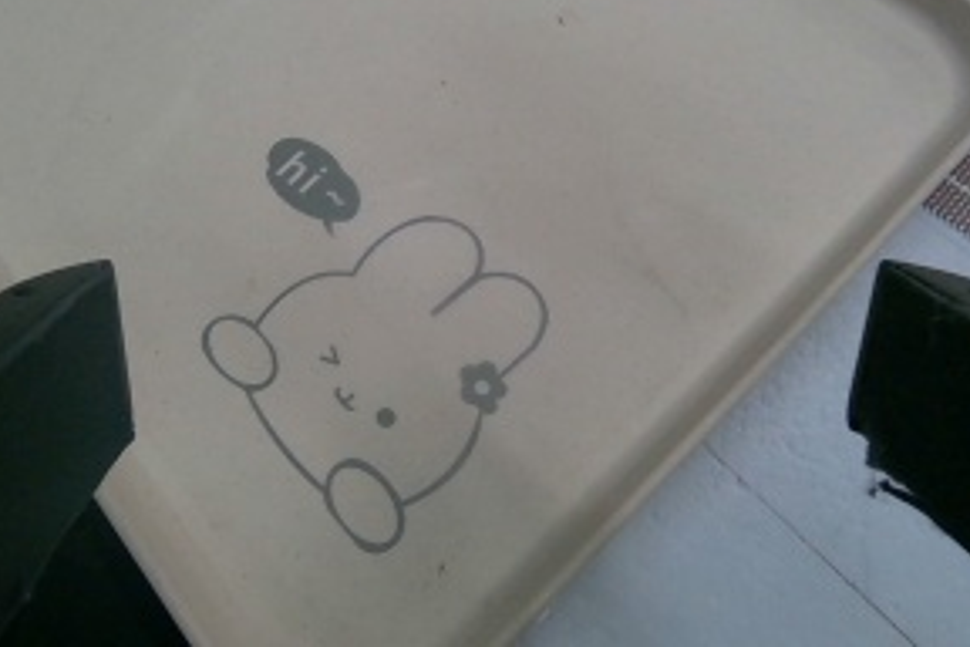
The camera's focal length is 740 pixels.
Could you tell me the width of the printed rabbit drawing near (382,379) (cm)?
Probably around 7.0 centimeters.
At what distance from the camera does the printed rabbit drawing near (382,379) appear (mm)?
174 millimeters.
